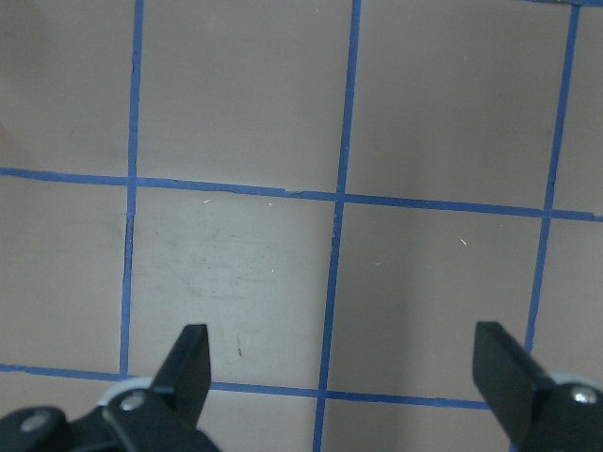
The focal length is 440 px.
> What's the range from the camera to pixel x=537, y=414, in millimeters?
The camera is 103 millimeters from pixel x=537, y=414.
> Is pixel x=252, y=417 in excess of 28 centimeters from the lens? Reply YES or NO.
YES
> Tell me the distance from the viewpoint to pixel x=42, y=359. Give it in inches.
20.8 inches from the camera.
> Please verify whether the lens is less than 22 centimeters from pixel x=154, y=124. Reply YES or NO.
NO
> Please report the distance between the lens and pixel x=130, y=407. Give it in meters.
0.096 meters or so.
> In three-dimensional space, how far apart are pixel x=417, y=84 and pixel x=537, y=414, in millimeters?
Around 445 millimeters, point to point.
